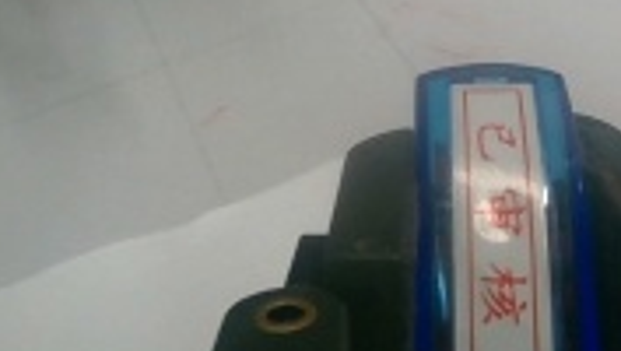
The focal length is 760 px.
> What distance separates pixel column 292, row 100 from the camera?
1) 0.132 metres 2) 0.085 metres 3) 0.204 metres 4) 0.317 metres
4
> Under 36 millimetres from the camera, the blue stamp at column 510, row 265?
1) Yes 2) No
2
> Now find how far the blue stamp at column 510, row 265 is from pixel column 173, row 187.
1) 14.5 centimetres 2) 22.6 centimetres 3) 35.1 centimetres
2
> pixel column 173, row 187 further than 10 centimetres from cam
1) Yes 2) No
1
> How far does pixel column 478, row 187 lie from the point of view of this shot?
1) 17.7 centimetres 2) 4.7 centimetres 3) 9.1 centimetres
3
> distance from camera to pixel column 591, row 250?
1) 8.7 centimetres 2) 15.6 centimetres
1
